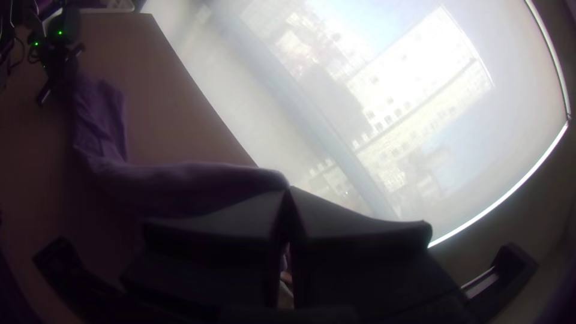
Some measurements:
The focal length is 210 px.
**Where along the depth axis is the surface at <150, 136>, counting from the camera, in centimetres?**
41.3 cm.

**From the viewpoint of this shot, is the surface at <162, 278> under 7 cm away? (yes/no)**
Yes.

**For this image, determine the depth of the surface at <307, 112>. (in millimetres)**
Looks like 687 mm.

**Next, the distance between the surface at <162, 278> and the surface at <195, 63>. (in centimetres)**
Roughly 91.6 cm in a straight line.

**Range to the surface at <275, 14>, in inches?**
The depth is 24.9 in.

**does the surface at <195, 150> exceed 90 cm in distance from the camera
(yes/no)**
No.

